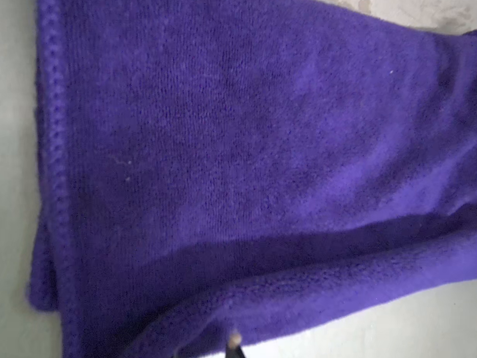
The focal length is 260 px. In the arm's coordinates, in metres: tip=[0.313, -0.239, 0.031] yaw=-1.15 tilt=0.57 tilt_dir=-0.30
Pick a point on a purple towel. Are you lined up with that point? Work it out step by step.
Purple towel: pixel (276, 143)
Spot straight below the gripper: (197, 327)
Gap right in the picture ≈ 0.041 m
Gap up in the picture ≈ 0.065 m
Picture right, in the arm's axes = (cos(yaw), sin(yaw)) = (cos(-1.15), sin(-1.15)) = (0.408, -0.913)
Picture up, in the arm's axes = (-sin(yaw), cos(yaw)) = (0.913, 0.408)
Move = gap right · picture right + gap up · picture up = 0.041 · (0.408, -0.913) + 0.065 · (0.913, 0.408) = (0.076, -0.011) m
Goal = tip + move = (0.313, -0.239) + (0.076, -0.011) = (0.389, -0.250) m
Length of the move = √(0.076² + (-0.011)²) = 0.077 m
Lined up (within 0.02 m)? 0.077 ≥ 0.02, so no
